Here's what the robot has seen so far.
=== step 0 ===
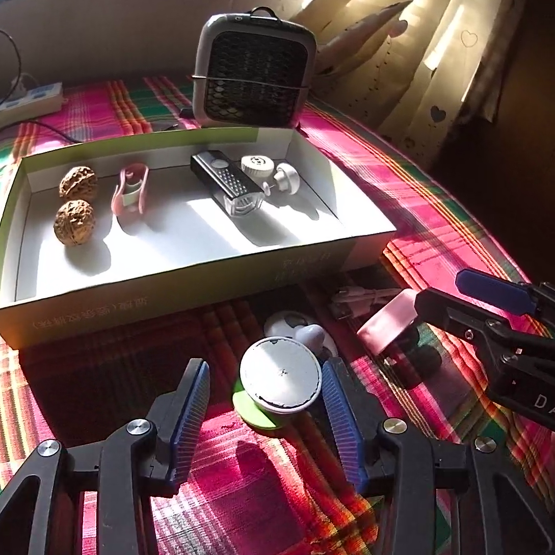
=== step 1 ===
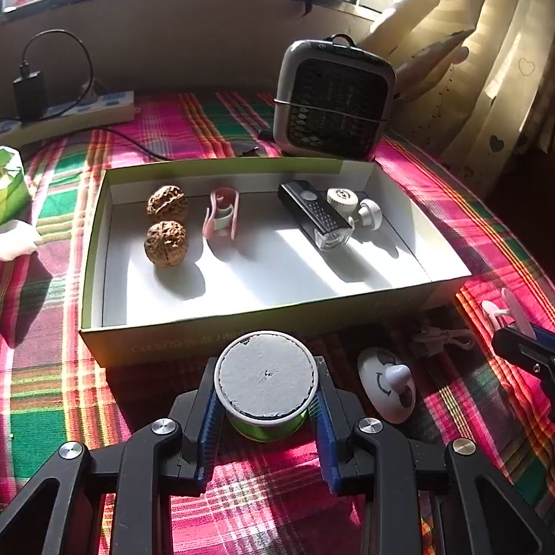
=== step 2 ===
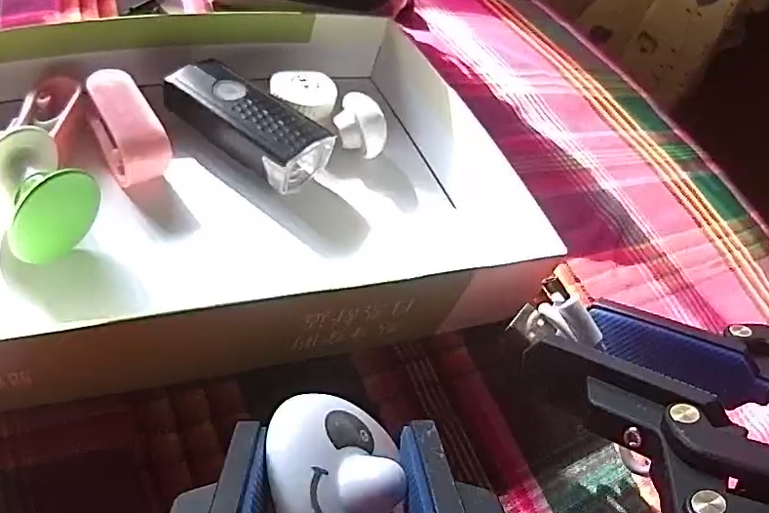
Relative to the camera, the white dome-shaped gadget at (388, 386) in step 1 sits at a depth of 143 mm.
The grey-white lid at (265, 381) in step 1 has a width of 34 mm.
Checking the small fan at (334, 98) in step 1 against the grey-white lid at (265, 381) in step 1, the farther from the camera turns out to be the small fan.
